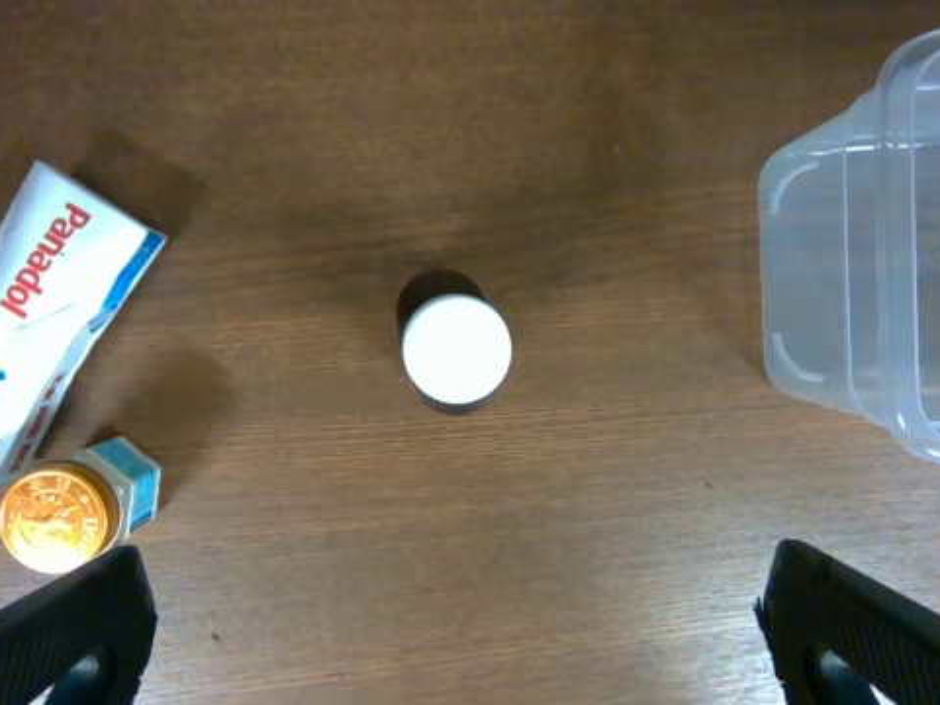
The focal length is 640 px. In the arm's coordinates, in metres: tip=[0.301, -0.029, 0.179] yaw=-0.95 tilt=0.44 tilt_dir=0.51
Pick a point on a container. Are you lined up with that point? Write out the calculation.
Container: at (935, 369)
Spot straight below the gripper: (442, 421)
Error right in the picture ≈ 0.233 m
Error up in the picture ≈ 0.024 m
Picture right, in the arm's axes = (cos(yaw), sin(yaw)) = (cos(-0.95), sin(-0.95)) = (0.582, -0.813)
Picture up, in the arm's axes = (-sin(yaw), cos(yaw)) = (0.813, 0.582)
Move = error right × picture right + error up × picture up = 0.233 × (0.582, -0.813) + 0.024 × (0.813, 0.582) = (0.155, -0.175) m
Goal = tip + move = (0.301, -0.029) + (0.155, -0.175) = (0.456, -0.204) m
Length of the move = √(0.155² + (-0.175)²) = 0.234 m
Lined up (within 0.02 m)? 0.234 ≥ 0.02, so no
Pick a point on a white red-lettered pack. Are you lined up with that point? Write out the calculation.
White red-lettered pack: at (67, 257)
Spot straight below the gripper: (442, 421)
Error right in the picture ≈ -0.145 m
Error up in the picture ≈ 0.067 m
Picture right, in the arm's axes = (cos(yaw), sin(yaw)) = (cos(-0.95), sin(-0.95)) = (0.582, -0.813)
Picture up, in the arm's axes = (-sin(yaw), cos(yaw)) = (0.813, 0.582)
Move = error right × picture right + error up × picture up = -0.145 × (0.582, -0.813) + 0.067 × (0.813, 0.582) = (-0.030, 0.157) m
Goal = tip + move = (0.301, -0.029) + (-0.030, 0.157) = (0.271, 0.128) m
Length of the move = √((-0.030)² + 0.157²) = 0.160 m
Lined up (within 0.02 m)? 0.160 ≥ 0.02, so no
